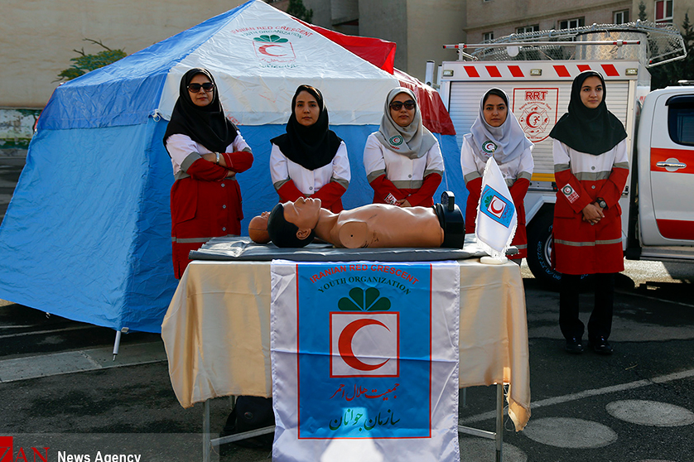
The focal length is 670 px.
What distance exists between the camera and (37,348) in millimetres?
5489

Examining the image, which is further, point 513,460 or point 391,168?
point 391,168

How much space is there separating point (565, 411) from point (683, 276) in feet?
16.5

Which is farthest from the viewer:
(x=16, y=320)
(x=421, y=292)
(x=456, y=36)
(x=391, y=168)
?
(x=456, y=36)

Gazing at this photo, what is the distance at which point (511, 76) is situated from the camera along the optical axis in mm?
7227

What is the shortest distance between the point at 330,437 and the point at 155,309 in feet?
8.49

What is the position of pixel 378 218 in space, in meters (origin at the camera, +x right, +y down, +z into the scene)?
(0.15, -0.06, 3.26)

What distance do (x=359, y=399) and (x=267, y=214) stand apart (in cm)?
107

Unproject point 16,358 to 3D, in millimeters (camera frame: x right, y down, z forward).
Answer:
(-2537, 974, 5245)

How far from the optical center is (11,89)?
82.8 feet

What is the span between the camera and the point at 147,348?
5471 mm

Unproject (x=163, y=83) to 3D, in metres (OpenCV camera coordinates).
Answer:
(-1.46, -1.18, 5.36)

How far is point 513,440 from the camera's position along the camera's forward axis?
3.60m

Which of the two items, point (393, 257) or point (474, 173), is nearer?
point (393, 257)

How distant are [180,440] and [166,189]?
235 centimetres

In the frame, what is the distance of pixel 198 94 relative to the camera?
15.3 ft

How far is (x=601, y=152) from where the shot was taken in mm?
4817

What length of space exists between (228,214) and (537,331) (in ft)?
9.13

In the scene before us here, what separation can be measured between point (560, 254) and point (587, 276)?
8.10 ft

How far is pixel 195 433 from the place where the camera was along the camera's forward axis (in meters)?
3.75

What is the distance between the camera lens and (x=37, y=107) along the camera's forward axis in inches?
1016

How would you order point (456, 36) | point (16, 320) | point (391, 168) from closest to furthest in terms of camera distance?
point (391, 168) → point (16, 320) → point (456, 36)
